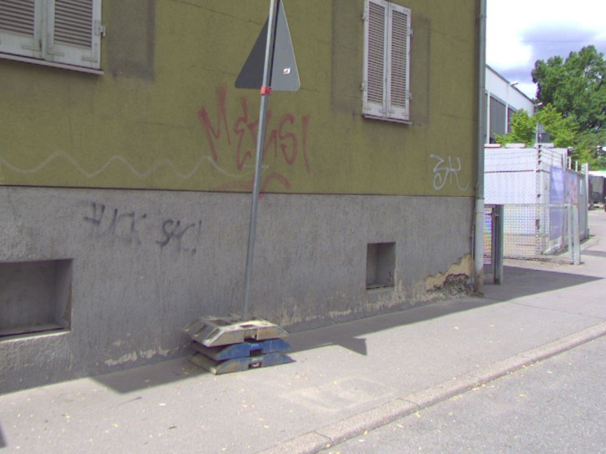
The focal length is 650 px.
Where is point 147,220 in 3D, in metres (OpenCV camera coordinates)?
(-1.23, -0.05, 5.03)

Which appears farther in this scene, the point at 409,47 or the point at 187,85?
the point at 409,47

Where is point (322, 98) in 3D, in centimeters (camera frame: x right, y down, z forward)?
(19, -127, 674)

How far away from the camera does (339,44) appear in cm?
695

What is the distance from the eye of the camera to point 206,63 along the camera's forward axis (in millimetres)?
5475

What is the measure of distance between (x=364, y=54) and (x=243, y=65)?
1.99 m

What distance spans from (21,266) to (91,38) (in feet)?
5.60

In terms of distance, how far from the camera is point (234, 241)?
5817 mm

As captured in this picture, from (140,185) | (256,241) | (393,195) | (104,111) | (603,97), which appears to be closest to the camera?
(104,111)

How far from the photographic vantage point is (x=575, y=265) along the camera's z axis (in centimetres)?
1361

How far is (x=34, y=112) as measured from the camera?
4.21 meters

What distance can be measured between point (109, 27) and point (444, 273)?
5650mm

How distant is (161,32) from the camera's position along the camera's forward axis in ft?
16.6

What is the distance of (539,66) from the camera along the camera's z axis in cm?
8208

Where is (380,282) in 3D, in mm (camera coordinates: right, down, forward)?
(866, 613, 7968)

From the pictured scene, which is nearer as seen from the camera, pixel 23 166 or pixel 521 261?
pixel 23 166

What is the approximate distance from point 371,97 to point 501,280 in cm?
457

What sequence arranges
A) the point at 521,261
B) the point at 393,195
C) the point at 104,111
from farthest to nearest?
the point at 521,261, the point at 393,195, the point at 104,111

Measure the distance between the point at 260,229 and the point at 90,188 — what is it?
1887mm

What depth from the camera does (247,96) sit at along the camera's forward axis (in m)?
5.89

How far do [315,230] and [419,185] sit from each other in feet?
6.74

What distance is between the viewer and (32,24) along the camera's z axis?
4155 millimetres

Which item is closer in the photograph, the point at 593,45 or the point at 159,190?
the point at 159,190
